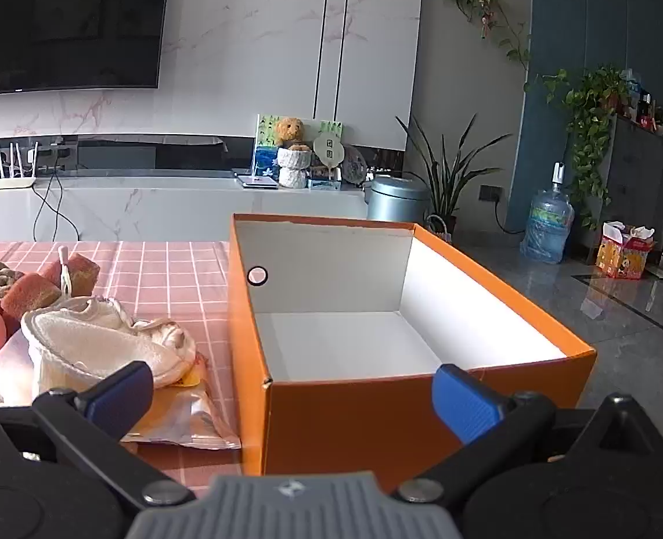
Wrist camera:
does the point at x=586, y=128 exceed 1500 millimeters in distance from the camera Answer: yes
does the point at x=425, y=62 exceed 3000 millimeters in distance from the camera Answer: no
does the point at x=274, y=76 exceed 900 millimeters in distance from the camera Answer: yes
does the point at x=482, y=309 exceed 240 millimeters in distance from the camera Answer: yes
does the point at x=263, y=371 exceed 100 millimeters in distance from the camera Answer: yes
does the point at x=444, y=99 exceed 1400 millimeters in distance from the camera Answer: yes
